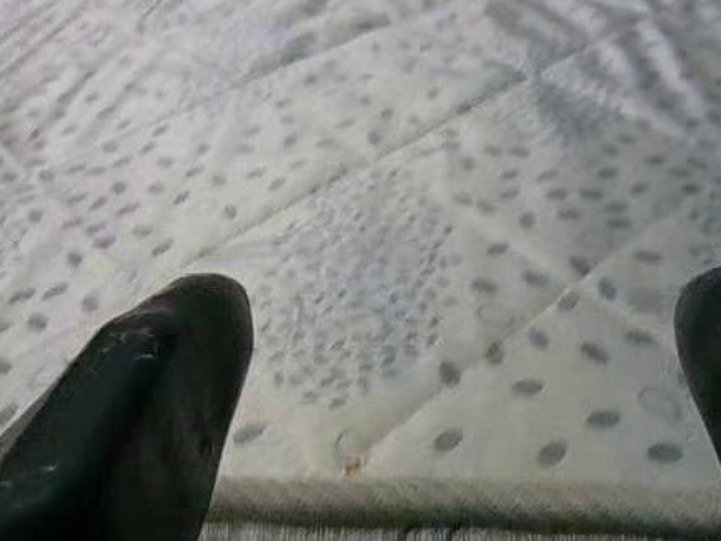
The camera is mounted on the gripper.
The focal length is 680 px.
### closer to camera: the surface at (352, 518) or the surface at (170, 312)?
surface at (170, 312)

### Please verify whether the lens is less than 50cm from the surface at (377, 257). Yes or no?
yes

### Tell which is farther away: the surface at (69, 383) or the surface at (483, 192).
surface at (483, 192)

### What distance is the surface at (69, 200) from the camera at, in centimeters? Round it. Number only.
28

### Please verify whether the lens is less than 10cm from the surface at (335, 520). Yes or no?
no

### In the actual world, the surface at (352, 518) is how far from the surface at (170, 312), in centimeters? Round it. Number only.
10

